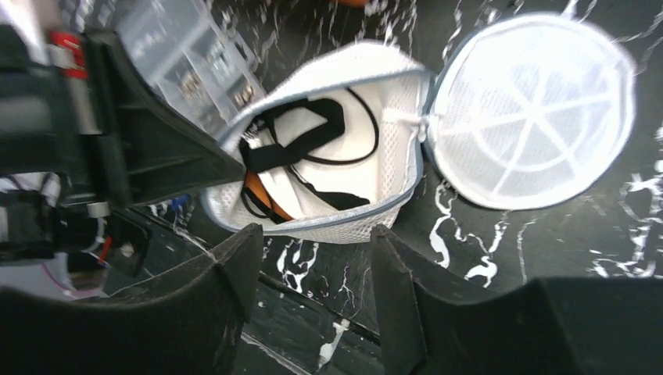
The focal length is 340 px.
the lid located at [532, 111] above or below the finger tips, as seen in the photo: above
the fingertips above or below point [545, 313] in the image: above
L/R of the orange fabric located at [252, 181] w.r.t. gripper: left
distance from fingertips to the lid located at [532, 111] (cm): 25.4
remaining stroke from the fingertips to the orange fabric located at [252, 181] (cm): 9.8
